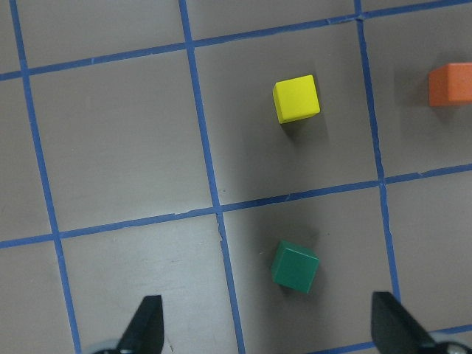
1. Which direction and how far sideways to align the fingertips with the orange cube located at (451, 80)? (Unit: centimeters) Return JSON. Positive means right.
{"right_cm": 26.5}
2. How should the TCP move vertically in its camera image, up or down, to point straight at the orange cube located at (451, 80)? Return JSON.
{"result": "up"}
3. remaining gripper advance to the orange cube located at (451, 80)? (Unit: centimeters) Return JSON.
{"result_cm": 29.8}
